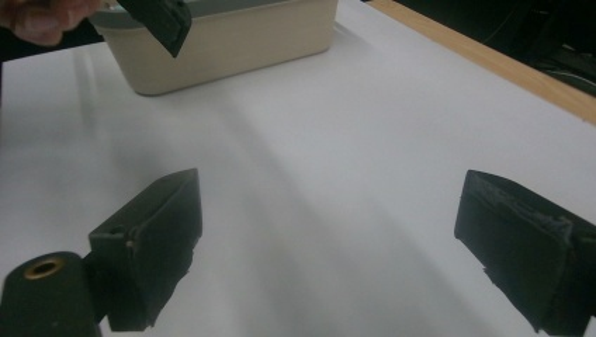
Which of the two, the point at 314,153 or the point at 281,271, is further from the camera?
the point at 314,153

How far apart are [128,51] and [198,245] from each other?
0.629ft

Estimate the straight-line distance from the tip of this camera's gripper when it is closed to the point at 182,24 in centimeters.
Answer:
9.5

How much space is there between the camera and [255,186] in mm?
244

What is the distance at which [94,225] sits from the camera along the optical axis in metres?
0.218

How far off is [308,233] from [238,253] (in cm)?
5.0

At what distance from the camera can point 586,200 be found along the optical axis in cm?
23.9

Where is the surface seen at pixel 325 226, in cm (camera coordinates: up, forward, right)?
(-4.2, 22.0, 2.0)

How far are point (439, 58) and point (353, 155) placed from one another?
21.8 centimetres

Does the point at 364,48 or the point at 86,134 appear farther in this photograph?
the point at 364,48

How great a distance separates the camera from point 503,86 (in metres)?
0.346

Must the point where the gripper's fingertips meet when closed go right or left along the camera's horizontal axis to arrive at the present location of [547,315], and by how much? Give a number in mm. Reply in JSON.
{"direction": "right", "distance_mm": 45}

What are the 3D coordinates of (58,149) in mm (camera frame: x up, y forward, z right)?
(16, 269, -212)

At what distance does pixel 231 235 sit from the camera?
214mm

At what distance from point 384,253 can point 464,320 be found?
5.8cm

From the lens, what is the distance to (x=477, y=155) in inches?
10.66

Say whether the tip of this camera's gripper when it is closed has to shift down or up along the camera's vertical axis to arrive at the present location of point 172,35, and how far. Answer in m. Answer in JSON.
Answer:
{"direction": "up", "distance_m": 0.067}

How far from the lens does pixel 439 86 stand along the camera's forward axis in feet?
1.124

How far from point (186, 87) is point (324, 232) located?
22.2 centimetres

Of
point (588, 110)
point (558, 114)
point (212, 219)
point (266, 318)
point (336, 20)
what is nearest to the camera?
point (266, 318)

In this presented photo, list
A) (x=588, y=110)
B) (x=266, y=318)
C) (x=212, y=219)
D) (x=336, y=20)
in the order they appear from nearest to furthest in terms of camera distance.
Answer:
1. (x=266, y=318)
2. (x=212, y=219)
3. (x=588, y=110)
4. (x=336, y=20)

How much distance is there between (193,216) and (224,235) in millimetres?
137

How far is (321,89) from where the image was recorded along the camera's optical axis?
335mm

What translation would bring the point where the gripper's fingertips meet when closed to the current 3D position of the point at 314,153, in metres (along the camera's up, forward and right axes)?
(0.019, 0.157, 0.006)

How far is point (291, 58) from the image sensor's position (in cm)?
36.8

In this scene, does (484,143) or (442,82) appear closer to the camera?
(484,143)

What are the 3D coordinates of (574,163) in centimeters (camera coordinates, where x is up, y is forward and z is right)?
(0.4, 26.5, 24.2)
